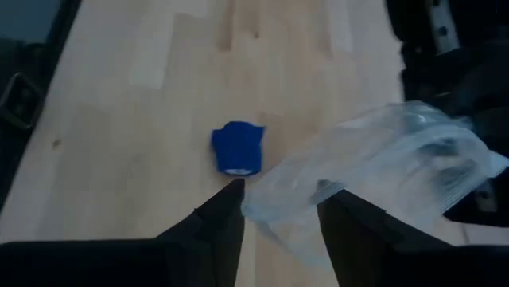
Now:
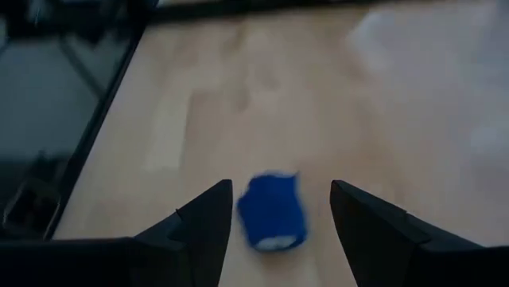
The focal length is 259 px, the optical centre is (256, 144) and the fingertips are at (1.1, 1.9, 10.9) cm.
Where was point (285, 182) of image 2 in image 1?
[256, 130]
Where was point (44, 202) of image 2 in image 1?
[30, 95]
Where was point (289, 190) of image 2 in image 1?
[257, 136]
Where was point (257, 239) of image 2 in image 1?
[225, 168]
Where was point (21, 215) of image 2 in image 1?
[12, 105]
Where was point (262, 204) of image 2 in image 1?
[236, 144]
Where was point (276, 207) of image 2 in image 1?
[246, 148]
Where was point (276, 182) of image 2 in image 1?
[248, 128]
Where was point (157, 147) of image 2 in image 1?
[138, 64]
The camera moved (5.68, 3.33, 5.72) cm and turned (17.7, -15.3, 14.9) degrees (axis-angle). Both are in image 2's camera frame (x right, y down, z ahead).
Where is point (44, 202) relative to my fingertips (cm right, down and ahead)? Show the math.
In image 1: (30, 95)
Lens distortion: small
Corrected for the turn = (30, 95) rotated by (-17.7, 15.3, -14.9) degrees = (133, 220)
Shift in x = 133 - 44 = 89 px
Pixels from centre = 133 - 256 = -123 px
Depth = (focal length * move right - pixels from centre * move ahead) / shift = (259 * 5.68 - (-123) * 5.72) / 89 = (1471.12 - (-703.56)) / 89 = 2174.68 / 89 = 24.4 cm
Right of the camera ≈ -20.2 cm
Down from the camera ≈ 5.5 cm
From the fingertips = (right, down, depth) - fingertips = (-20.2, 5.5, 24.4) - (1.1, 1.9, 10.9) = (-21.3, 3.6, 13.5) cm
Would closing now pinch that exact spot? no
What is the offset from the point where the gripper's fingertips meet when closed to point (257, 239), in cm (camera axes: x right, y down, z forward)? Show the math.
In image 1: (225, 168)
Lens distortion: small
Corrected for the turn = (225, 168) rotated by (-17.7, 15.3, -14.9) degrees = (314, 253)
Shift in x = 314 - 257 = 57 px
Pixels from centre = 314 - 256 = 58 px
Depth = (focal length * move right - pixels from centre * move ahead) / shift = (259 * 5.68 - 58 * 5.72) / 57 = (1471.12 - 331.76) / 57 = 1139.36 / 57 = 20.0 cm
Right of the camera = (x - centre x) * depth / focal length = (257 - 256) * 20.0 / 259 = 0.1 cm
Down from the camera = (y - centre y) * depth / focal length = (239 - 144) * 20.0 / 259 = 7.3 cm
From the fingertips = (right, down, depth) - fingertips = (0.1, 7.3, 20.0) - (1.1, 1.9, 10.9) = (-1.0, 5.4, 9.1) cm
Would closing now pinch that exact spot? no
